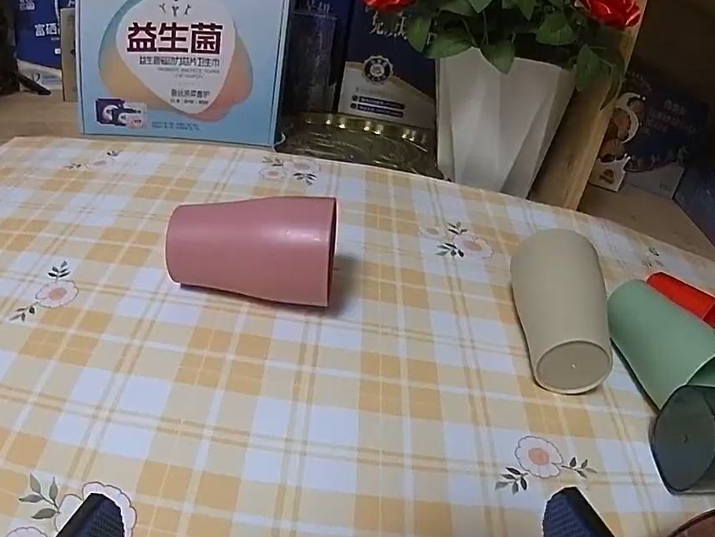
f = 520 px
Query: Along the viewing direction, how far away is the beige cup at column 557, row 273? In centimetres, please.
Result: 33 cm.
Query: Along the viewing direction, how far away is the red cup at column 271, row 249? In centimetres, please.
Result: 31 cm.
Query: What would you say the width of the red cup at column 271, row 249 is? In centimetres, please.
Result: 6 cm.
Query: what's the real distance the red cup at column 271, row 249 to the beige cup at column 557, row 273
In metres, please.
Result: 0.19 m.
